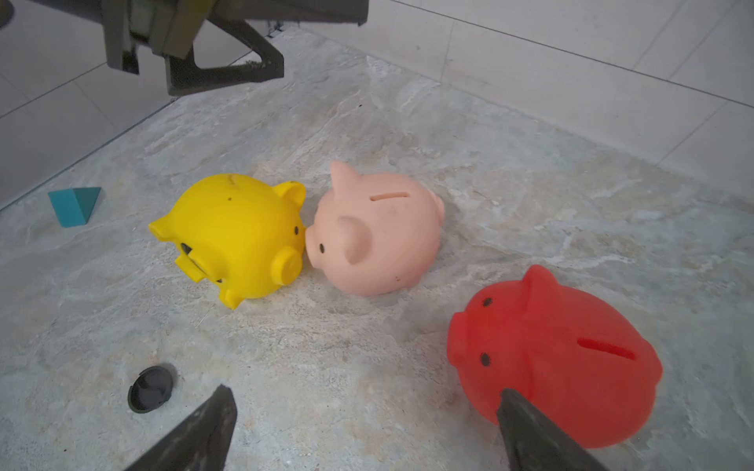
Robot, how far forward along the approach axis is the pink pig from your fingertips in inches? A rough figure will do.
5 inches
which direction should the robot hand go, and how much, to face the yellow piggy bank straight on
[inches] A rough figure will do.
4 inches to the left; 0 inches up
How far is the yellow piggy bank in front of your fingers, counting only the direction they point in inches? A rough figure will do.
5 inches
